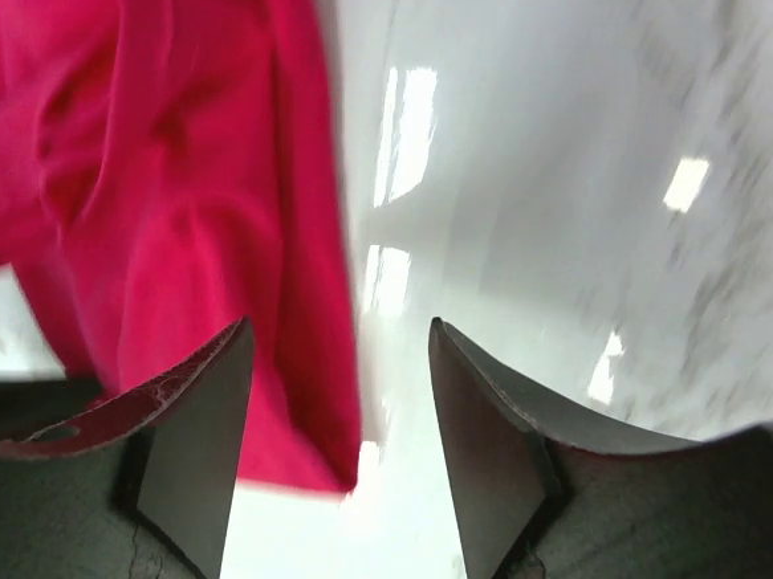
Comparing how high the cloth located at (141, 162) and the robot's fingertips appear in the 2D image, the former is higher.
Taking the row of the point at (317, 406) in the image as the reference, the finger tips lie above it.
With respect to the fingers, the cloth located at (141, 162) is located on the left.
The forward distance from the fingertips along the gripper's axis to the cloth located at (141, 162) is 6.4 centimeters.
